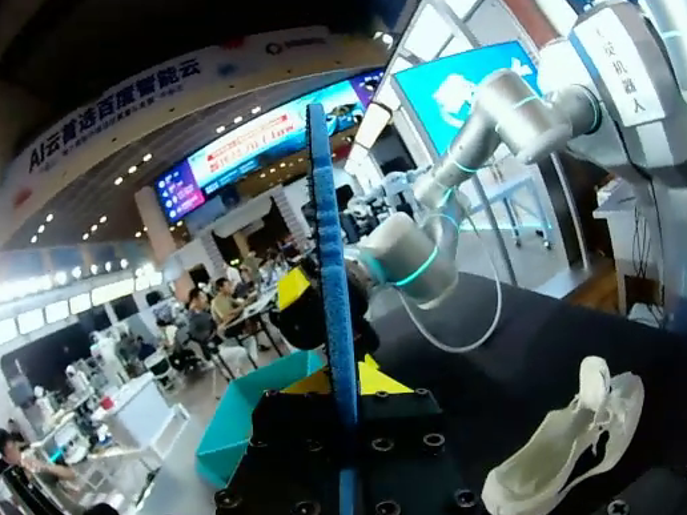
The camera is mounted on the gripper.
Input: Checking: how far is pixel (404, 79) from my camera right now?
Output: 142.0 centimeters
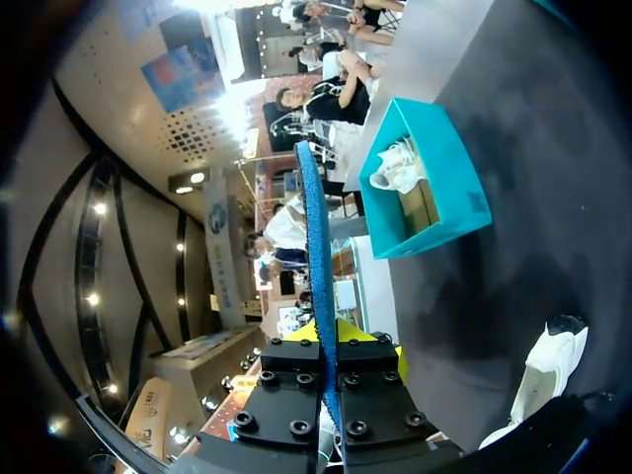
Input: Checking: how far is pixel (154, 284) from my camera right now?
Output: 386.1 centimeters
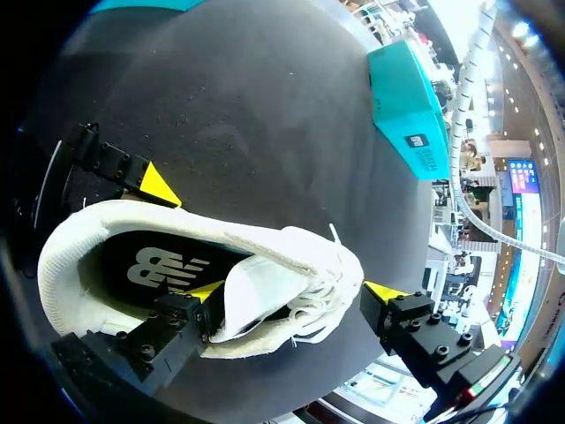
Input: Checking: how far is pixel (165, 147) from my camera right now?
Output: 12.7 centimeters
